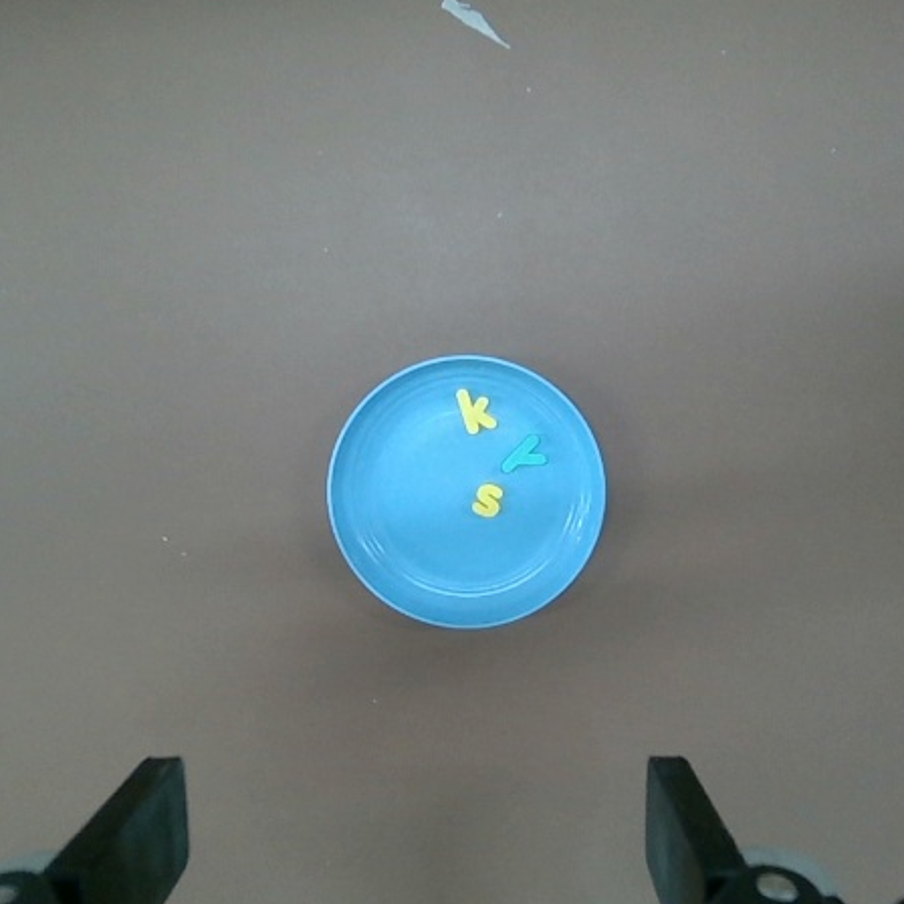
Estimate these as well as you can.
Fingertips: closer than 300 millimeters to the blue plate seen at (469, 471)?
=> Nope.
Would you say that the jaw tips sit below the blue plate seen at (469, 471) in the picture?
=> Yep.
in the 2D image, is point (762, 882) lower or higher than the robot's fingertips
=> Lower.
